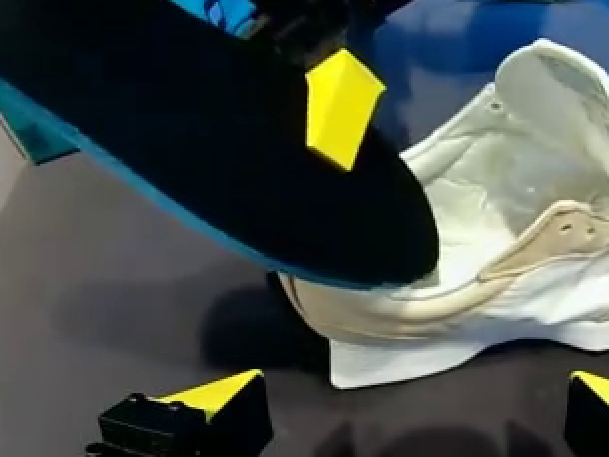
A straight line from the insole at (124,70) to the sneaker at (564,230) would be 15.4 cm long.
The estimated depth of the sneaker at (564,230) from the camera is 13.7 cm.
A string stretched from point (376,286) to point (108,348) would measure 24.5 cm.
Along the optical axis, point (592,334) lies beyond the insole at (124,70) by 8.8 cm.
The camera is separated from point (376,286) by 13.9 cm.
